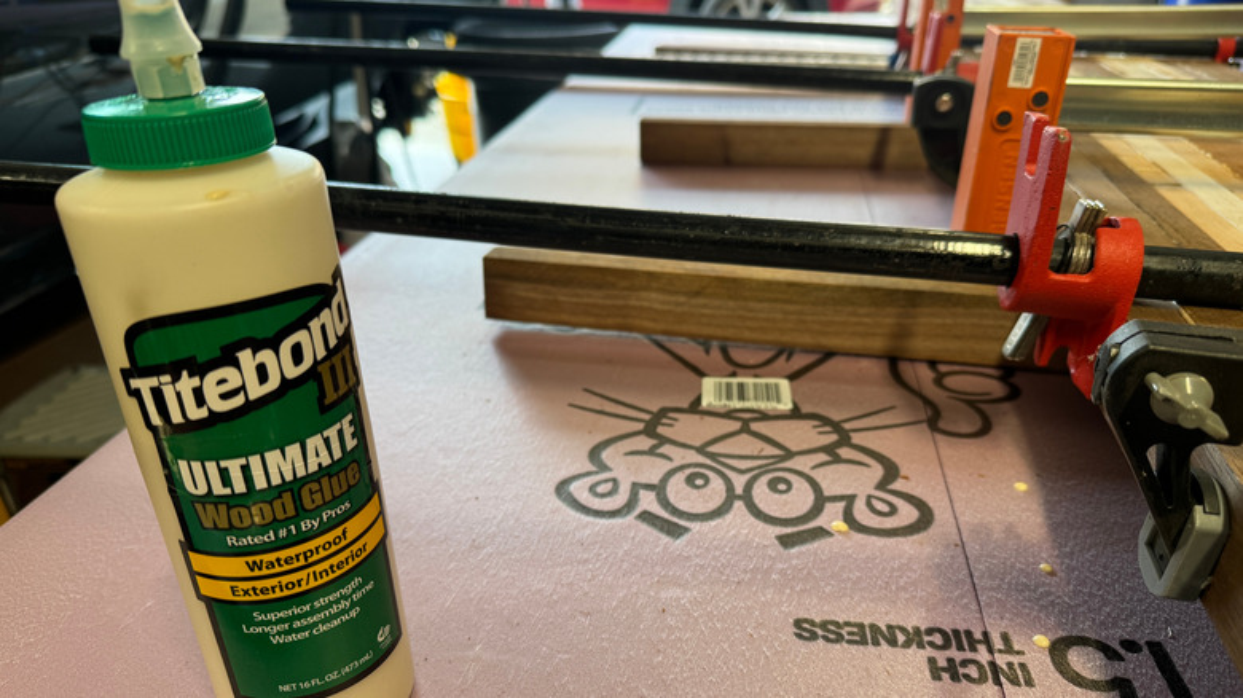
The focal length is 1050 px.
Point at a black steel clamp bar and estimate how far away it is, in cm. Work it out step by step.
Pixel: (548, 62)
Endpoints: (90, 43), (912, 82)
Apparent size = √((912 − 90)² + (82 − 43)²) = 823 px
Actual size ≈ 77.4 cm
Depth = focal length × actual size / apparent size = 1050 × 77.4 / 823 = 98.7 cm
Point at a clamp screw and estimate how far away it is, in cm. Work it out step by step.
Pixel: (1065, 265)
Endpoints: (1012, 360), (1098, 201)
Apparent size = √((1098 − 1012)² + (360 − 201)²) = 181 px
Actual size ≈ 7.7 cm
Depth = focal length × actual size / apparent size = 1050 × 7.7 / 181 = 44.7 cm
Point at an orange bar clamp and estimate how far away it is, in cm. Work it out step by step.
Pixel: (1001, 117)
Endpoints: (968, 230), (1038, 27)
Apparent size = √((1038 − 968)² + (230 − 27)²) = 215 px
Actual size ≈ 12.9 cm
Depth = focal length × actual size / apparent size = 1050 × 12.9 / 215 = 63.0 cm
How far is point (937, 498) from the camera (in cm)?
54.5
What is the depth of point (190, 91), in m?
0.343
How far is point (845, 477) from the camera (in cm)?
56.2
